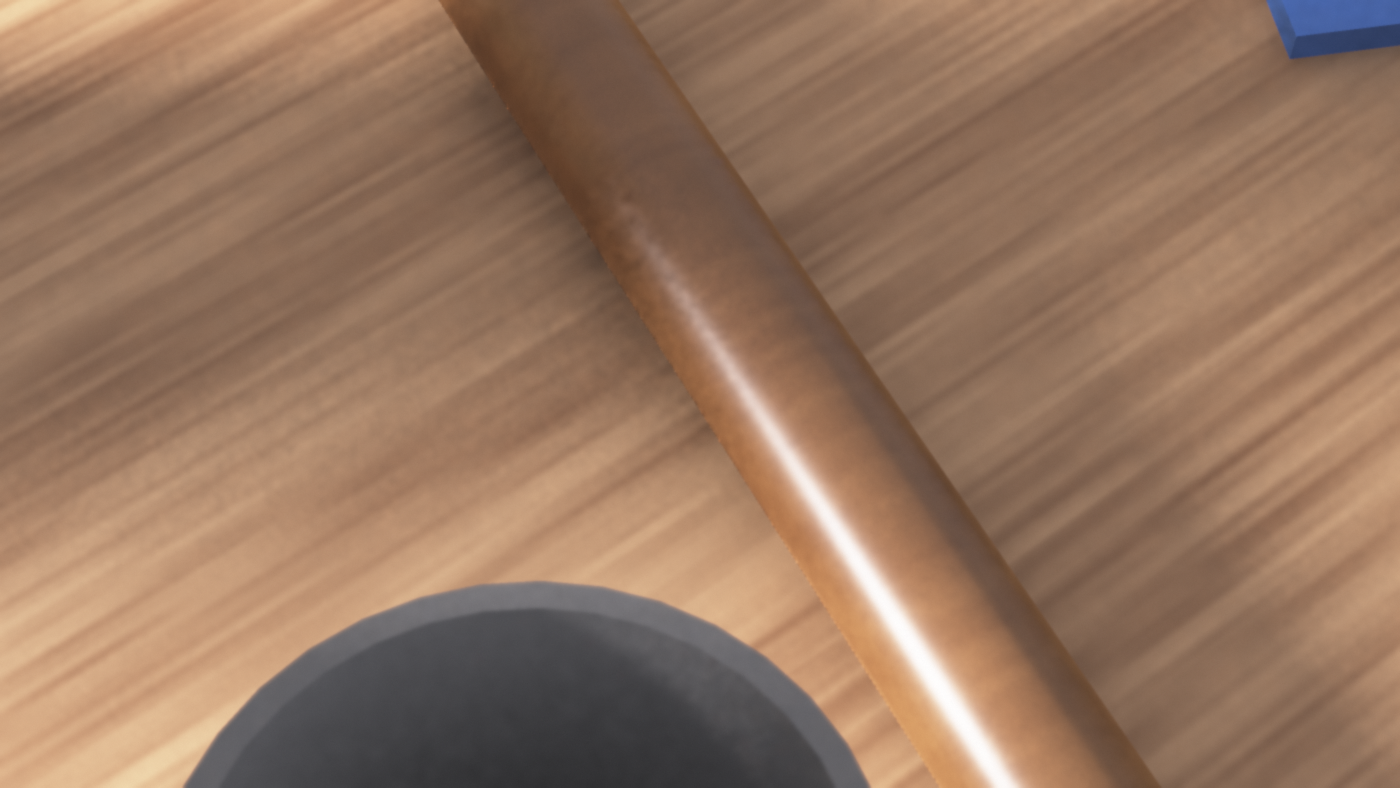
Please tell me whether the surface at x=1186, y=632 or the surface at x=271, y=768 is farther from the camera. The surface at x=1186, y=632 sits farther back.
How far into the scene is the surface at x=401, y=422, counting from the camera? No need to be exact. About 0.40 m.
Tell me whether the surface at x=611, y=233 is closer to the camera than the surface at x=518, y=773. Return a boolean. False
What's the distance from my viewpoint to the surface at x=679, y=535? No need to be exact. 0.38 m.
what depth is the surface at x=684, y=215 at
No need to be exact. I'd say 0.39 m.
